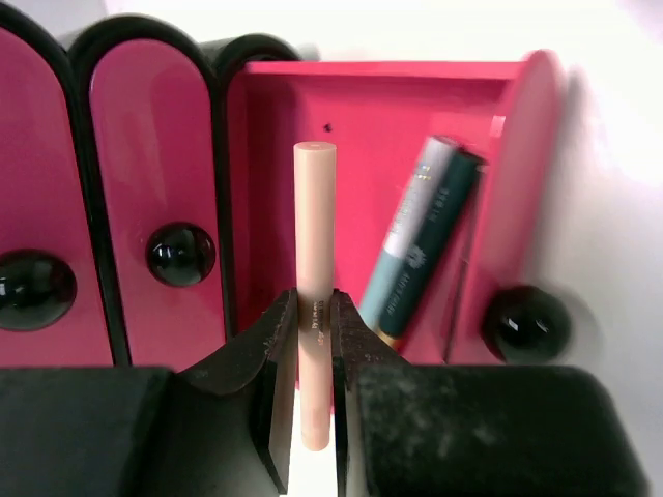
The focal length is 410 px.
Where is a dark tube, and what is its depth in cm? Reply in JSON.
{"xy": [441, 233], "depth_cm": 16.7}
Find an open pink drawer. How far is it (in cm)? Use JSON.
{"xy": [352, 113], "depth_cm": 19.8}
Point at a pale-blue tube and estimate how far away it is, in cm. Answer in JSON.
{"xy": [408, 237], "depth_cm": 17.5}
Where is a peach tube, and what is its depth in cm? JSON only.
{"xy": [314, 249], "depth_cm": 12.5}
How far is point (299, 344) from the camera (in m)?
0.142
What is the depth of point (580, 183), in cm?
14.2
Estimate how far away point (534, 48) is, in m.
0.143
